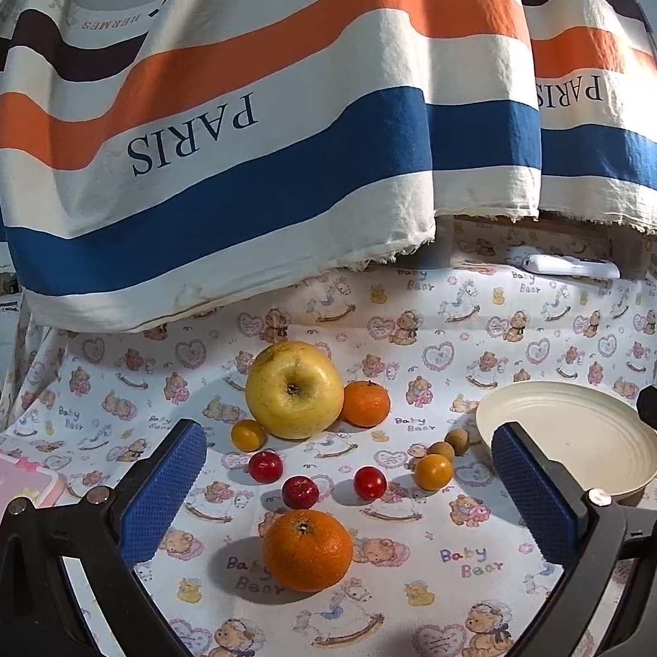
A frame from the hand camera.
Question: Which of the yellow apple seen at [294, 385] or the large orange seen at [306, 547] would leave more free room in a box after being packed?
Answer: The large orange.

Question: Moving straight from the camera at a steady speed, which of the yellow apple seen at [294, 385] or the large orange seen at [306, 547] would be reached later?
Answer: The yellow apple.

